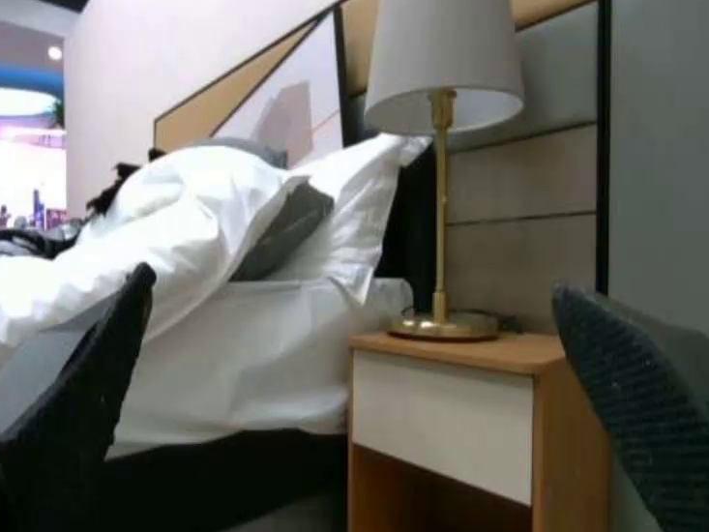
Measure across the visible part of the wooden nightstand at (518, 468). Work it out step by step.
Real size ≈ 46.4 cm
Opposite edges: (350, 467), (609, 469)
Size in the image = √((609 - 350)² + (469 - 467)²) = 259 px
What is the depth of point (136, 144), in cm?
267.0
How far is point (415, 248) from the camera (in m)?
1.143
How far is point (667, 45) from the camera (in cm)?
76.7
